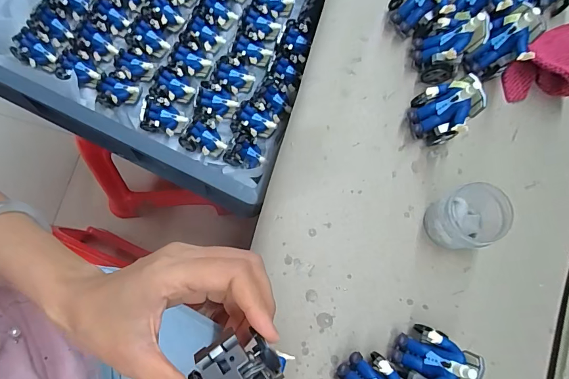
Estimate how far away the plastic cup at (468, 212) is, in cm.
33.1
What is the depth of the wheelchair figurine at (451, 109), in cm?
34.0
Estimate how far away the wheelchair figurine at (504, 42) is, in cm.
35.2
